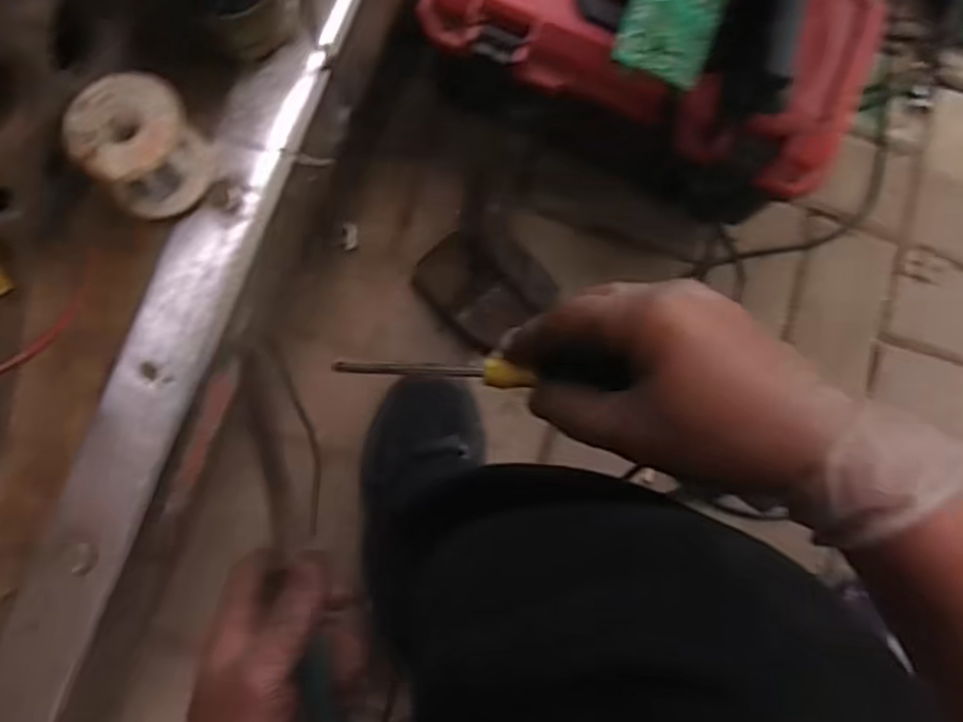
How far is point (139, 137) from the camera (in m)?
0.350
